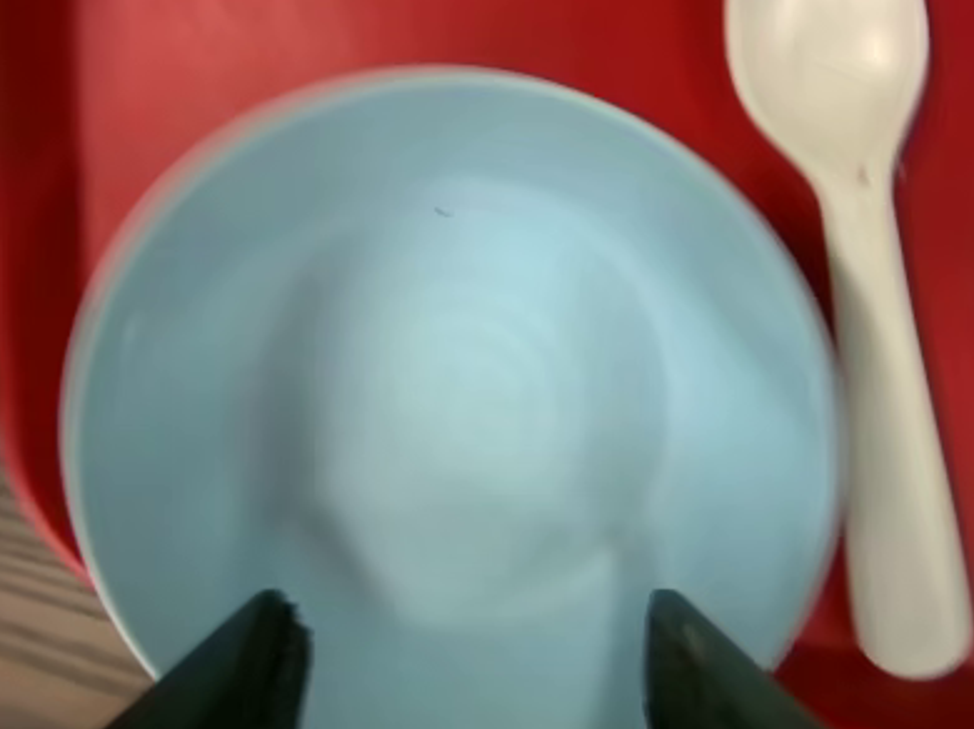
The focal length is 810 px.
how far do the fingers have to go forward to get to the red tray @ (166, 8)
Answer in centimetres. 11.3 centimetres.
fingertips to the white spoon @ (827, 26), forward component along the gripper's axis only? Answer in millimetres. 82 millimetres.
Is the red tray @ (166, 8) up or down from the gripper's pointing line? Up.
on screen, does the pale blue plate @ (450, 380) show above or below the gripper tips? Above.
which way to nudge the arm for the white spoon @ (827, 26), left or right Right.
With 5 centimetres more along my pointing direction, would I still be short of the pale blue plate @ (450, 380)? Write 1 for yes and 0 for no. 1
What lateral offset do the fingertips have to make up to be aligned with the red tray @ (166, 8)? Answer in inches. 2.5 inches to the left.
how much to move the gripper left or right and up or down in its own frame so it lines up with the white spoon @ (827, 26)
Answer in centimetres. 6.3 centimetres to the right and 6.1 centimetres up.
